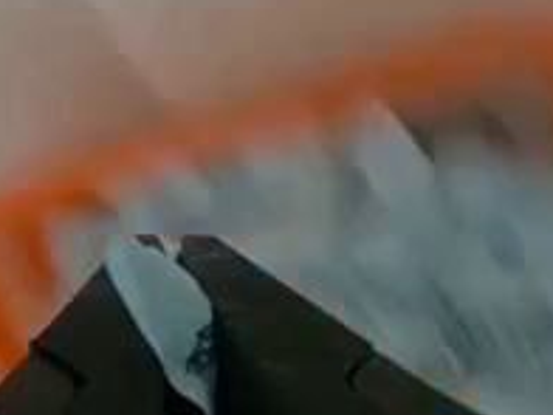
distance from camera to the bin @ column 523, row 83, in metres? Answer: I'd say 0.191 m.
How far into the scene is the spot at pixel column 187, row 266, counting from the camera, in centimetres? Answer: The spot at pixel column 187, row 266 sits about 9.7 cm away.
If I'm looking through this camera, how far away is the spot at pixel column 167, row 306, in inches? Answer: 3.5 in, roughly.
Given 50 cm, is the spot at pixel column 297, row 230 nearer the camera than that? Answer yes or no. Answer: yes
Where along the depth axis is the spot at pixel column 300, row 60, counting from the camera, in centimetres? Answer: It's 20.0 cm away.
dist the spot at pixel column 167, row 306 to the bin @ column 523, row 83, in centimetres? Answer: Around 12.2 cm, point to point.
